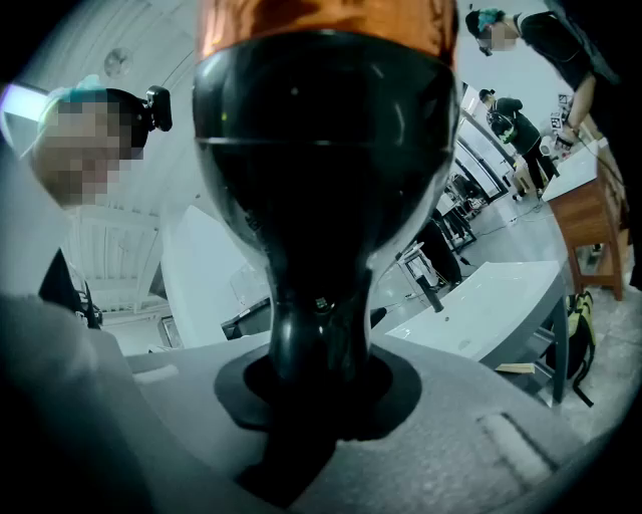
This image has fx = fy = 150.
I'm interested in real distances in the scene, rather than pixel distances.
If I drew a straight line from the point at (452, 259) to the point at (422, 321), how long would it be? approx. 133.2 centimetres
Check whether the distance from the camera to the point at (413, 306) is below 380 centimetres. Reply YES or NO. YES
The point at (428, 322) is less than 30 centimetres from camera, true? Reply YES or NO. NO
